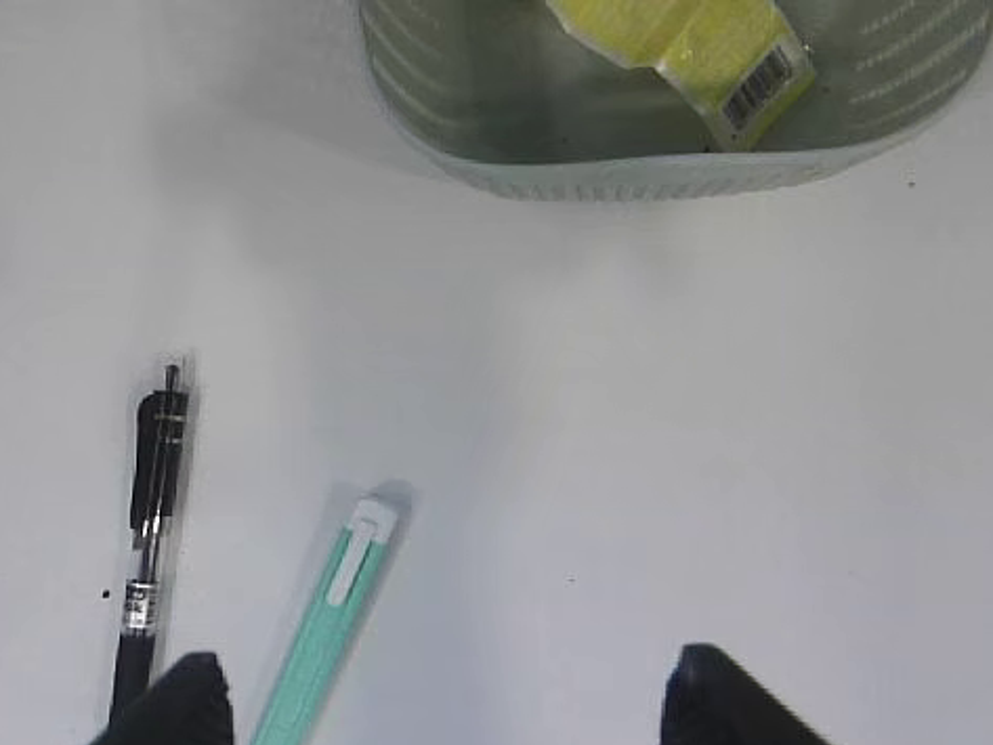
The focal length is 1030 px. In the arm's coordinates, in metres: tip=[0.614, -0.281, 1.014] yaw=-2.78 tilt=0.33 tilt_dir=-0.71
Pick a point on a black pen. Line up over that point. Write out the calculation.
Black pen: pixel (162, 414)
Going straight down, the gripper lands at: (535, 452)
Offset right in the image ≈ -0.124 m
Offset up in the image ≈ 0.012 m
Image right, in the arm's axes = (cos(yaw), sin(yaw)) = (cos(-2.78), sin(-2.78)) = (-0.935, -0.354)
Image up, in the arm's axes = (-sin(yaw), cos(yaw)) = (0.354, -0.935)
Move = offset right * image right + offset up * image up = -0.124 * (-0.935, -0.354) + 0.012 * (0.354, -0.935) = (0.120, 0.033) m
Goal = tip + move = (0.614, -0.281) + (0.120, 0.033) = (0.734, -0.248) m
Distance to move = sqrt(0.120^2 + 0.033^2) = 0.124 m
Lined up before the move (within 0.02 m)? 0.124 >= 0.02, so no
